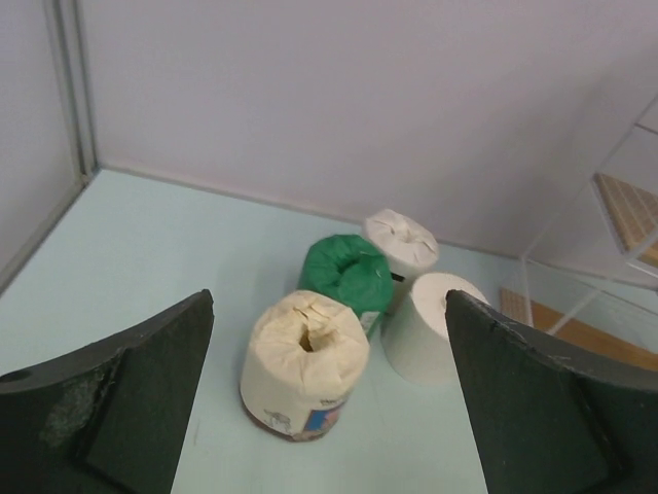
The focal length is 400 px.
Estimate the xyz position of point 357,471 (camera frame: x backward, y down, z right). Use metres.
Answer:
(-0.411, 0.228, 0.026)

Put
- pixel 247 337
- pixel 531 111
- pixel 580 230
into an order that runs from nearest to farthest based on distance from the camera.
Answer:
pixel 247 337 → pixel 531 111 → pixel 580 230

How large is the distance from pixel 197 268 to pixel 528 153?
54.9 cm

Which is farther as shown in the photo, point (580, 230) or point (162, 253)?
point (580, 230)

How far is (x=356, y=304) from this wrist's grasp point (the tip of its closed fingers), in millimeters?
278

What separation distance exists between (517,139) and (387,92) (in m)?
0.229

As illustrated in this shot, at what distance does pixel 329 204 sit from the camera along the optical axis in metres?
0.722

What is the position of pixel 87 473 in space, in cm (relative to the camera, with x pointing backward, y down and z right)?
(-7.4, 4.2, -4.6)

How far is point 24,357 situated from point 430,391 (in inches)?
17.85

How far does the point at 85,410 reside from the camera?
2.87 inches

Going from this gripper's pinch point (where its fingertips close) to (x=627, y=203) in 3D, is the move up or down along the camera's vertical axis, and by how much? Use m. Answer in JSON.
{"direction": "up", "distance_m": 0.075}

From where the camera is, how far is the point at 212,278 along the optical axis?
1.772 ft

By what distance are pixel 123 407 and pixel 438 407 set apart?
18.59 inches

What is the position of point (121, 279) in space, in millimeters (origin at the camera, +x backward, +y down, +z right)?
(-499, 37, -264)

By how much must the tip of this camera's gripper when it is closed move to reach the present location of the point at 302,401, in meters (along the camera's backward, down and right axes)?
(-0.204, 0.116, -0.024)

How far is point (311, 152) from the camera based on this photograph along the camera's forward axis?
2.146ft

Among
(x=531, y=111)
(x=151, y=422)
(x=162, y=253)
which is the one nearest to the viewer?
(x=151, y=422)

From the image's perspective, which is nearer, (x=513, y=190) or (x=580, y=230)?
(x=513, y=190)

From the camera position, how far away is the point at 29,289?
0.456m

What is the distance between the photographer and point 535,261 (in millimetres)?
800

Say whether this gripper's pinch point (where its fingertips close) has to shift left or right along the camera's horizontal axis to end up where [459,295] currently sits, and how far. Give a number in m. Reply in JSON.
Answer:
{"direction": "right", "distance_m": 0.044}

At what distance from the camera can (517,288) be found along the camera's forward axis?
0.713 metres

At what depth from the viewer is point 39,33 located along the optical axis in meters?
0.499

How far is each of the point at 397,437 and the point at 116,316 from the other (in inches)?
13.78

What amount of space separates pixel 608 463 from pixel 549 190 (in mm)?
738

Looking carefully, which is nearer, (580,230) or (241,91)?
(241,91)

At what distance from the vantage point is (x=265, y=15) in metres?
0.524
